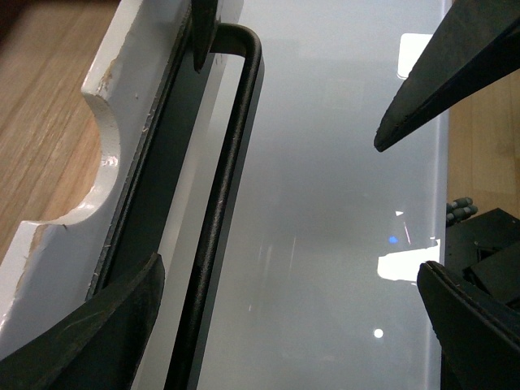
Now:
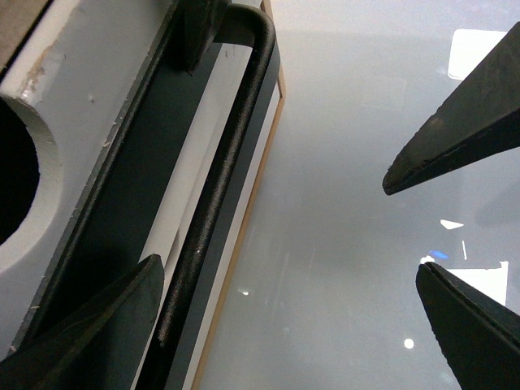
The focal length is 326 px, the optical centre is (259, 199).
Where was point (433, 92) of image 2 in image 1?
[274, 83]
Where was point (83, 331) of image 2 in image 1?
on the gripper
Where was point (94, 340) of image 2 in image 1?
on the gripper
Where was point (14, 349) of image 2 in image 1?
on the gripper
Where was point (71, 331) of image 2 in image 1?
on the gripper
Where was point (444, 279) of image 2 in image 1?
on the gripper
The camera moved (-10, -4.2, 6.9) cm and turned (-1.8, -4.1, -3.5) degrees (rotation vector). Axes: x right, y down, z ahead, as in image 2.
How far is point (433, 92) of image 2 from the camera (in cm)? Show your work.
Match in image 1: (274, 83)
Lens distortion: small
With the camera's turn undone = (274, 83) rotated by (1.8, 4.1, 3.5) degrees = (305, 72)
Parallax in x = 305 - 433 = -128 px
Pixels from centre = 305 - 259 = 46 px
Depth = (focal length * move right - pixels from centre * move ahead) / parallax = (326 * (-10) - 46 * 6.9) / (-128) = (-3260 - 317.4) / (-128) = -3577.4 / (-128) = 27.9 cm
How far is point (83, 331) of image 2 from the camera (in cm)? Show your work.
Match in image 1: it moves with the camera, so can't triangulate
Depth: about 6.6 cm
